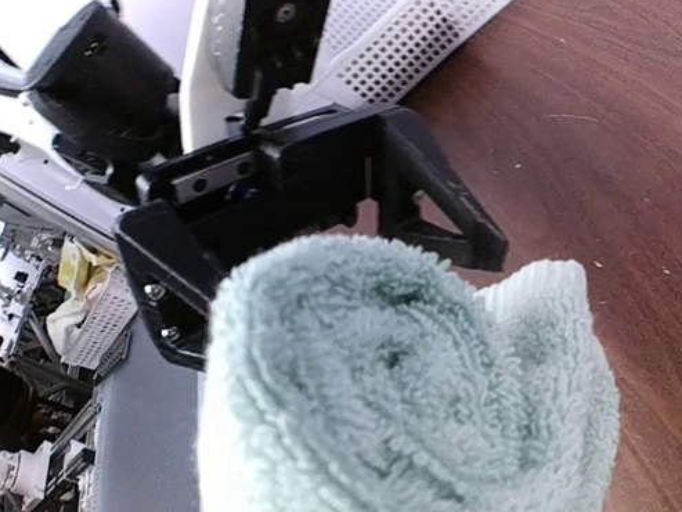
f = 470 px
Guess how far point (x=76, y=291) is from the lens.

32.1 in or so.

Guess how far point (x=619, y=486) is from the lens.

7.9 in or so.

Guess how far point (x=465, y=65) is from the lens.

19.0 in or so.

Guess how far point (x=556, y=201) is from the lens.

12.6 in or so.

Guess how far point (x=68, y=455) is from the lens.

31.1 in or so.

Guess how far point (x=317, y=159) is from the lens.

7.4 in or so.

